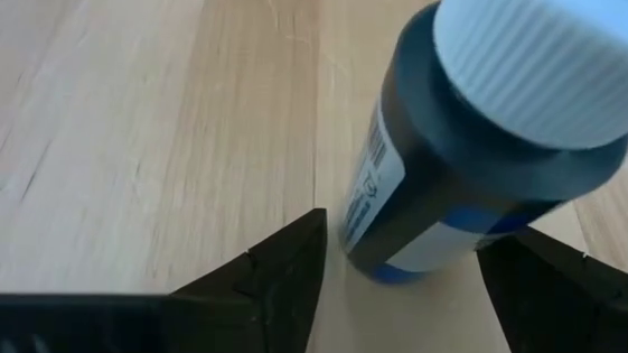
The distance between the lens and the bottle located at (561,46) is 3.3 centimeters.
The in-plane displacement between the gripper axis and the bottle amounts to 0.9 centimeters right and 5.4 centimeters up.
